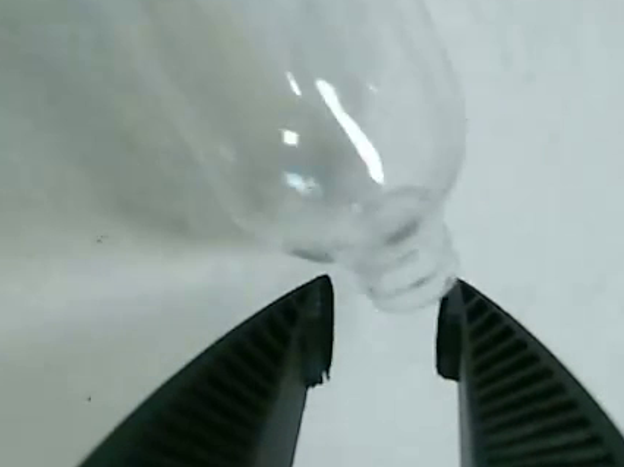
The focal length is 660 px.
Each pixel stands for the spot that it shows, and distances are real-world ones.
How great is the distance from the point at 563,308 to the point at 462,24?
83 millimetres

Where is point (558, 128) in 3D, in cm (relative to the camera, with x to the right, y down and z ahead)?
(5.8, -2.5, 15.1)

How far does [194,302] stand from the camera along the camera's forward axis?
14.6 cm

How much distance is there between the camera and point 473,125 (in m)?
0.145

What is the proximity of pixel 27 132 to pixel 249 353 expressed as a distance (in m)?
0.057

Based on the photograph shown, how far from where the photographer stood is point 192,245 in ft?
0.462

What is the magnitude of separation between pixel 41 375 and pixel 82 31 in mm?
71

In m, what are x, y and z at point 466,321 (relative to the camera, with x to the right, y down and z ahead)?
(0.028, 0.016, 0.119)

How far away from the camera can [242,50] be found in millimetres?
128

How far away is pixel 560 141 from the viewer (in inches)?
6.00

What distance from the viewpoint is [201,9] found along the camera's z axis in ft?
0.407

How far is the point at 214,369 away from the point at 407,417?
0.262ft

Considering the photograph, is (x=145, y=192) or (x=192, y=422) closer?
(x=192, y=422)

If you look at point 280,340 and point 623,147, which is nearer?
point 280,340

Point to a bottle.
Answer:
[270,75]

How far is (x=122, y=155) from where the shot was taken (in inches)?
5.14

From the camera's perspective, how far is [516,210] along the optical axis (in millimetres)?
157

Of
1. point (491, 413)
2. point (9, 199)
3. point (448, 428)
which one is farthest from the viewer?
point (448, 428)
